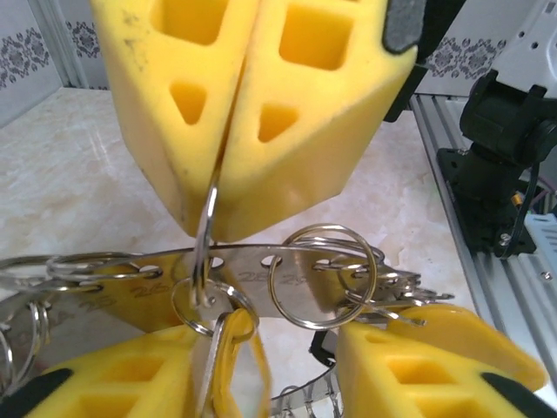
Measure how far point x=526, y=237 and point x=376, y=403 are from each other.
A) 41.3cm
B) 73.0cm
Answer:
A
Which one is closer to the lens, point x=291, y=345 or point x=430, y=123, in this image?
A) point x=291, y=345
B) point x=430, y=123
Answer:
A
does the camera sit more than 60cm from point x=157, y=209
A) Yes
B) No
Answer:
B
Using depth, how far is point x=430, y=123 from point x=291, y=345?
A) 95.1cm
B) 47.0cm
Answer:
B
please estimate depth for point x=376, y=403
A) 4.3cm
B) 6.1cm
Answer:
B
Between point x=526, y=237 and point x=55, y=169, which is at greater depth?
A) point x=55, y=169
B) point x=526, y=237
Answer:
A
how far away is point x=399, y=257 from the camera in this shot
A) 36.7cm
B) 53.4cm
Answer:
A
